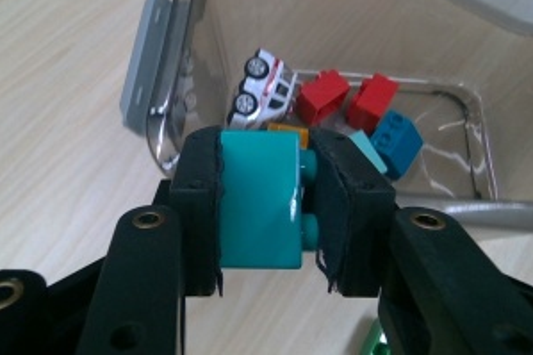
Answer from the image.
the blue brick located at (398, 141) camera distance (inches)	10.2
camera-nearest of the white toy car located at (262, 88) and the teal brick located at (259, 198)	teal brick
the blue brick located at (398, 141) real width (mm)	34
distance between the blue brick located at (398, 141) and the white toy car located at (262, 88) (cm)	9.8
